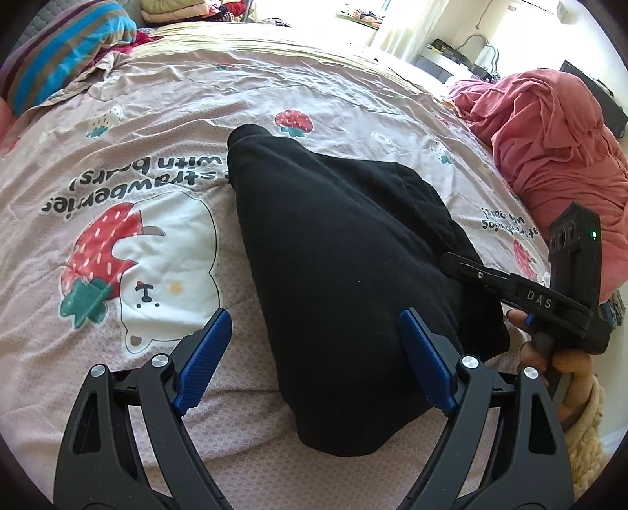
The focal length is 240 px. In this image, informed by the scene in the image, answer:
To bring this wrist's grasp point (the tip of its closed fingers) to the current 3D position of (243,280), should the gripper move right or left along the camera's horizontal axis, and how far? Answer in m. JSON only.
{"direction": "left", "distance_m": 0.050}

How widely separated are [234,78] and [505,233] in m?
0.56

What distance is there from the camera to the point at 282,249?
0.13 meters

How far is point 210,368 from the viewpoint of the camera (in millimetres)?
87

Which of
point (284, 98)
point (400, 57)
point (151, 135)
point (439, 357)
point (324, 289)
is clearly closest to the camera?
point (439, 357)

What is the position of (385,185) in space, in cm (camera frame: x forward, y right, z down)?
(20.1, 6.3, -5.7)

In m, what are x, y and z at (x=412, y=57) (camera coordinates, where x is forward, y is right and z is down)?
(1.993, 1.167, -2.269)

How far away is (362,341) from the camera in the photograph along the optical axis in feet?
0.34

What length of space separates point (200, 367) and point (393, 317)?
0.09 meters

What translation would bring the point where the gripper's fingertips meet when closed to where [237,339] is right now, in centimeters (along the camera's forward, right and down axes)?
(1.3, -4.9, 2.3)

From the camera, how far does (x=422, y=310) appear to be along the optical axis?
0.12m

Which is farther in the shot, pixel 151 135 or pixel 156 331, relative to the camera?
pixel 151 135

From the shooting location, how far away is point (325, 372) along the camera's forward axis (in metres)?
0.10

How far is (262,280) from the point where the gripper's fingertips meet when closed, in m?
0.03

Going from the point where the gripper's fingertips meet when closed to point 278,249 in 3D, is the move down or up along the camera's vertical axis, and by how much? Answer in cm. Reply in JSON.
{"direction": "up", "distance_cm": 3.5}

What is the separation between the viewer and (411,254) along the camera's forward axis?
0.517 feet

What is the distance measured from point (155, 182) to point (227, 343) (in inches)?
6.92

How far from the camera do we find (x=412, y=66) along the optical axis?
1.20 meters

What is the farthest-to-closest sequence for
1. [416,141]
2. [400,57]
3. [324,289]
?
[400,57], [416,141], [324,289]

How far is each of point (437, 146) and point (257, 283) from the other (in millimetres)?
451

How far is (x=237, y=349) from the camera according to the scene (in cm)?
14.0

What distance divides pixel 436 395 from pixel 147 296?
175mm

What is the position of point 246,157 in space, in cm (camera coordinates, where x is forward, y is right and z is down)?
(17.5, -5.3, -7.3)

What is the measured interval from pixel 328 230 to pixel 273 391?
0.10 metres

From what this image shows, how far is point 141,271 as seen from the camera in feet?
0.47

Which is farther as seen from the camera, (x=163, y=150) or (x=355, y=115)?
(x=355, y=115)

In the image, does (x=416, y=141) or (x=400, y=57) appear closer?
(x=416, y=141)
